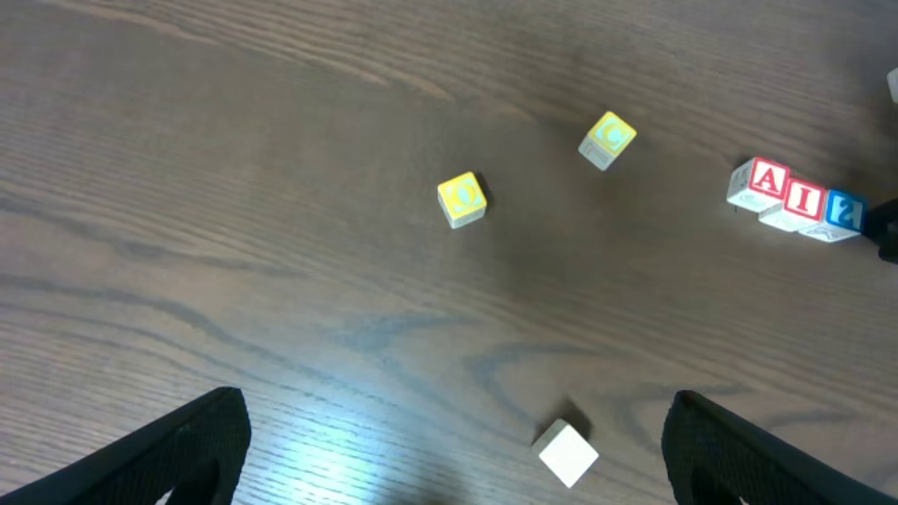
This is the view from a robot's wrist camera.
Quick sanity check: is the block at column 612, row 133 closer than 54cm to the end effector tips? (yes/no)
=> Yes.
